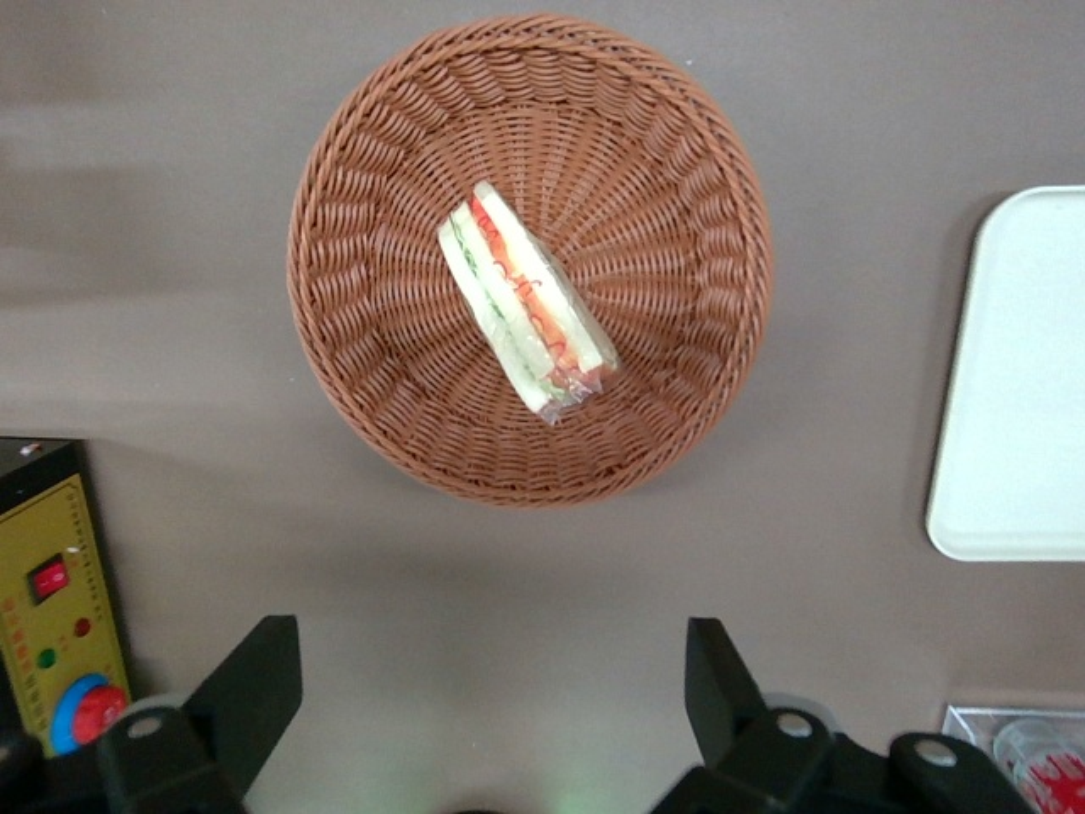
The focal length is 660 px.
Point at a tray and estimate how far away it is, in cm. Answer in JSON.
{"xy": [1026, 375], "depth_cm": 45.3}
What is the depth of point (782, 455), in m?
0.481
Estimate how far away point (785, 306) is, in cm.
44.6
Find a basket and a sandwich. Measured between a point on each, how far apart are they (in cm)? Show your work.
Basket: pixel (678, 153), depth ≈ 38.9 cm
Sandwich: pixel (528, 306), depth ≈ 35.5 cm
Offset across the image ≈ 13.1 cm
Depth offset = 38.9 - 35.5 = 3.4 cm
Total distance = sqrt(offset across the image^2 + depth offset^2) = sqrt(13.1^2 + 3.4^2) = 13.5 cm
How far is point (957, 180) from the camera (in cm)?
41.6
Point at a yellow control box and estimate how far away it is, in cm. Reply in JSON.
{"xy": [51, 630], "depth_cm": 47.4}
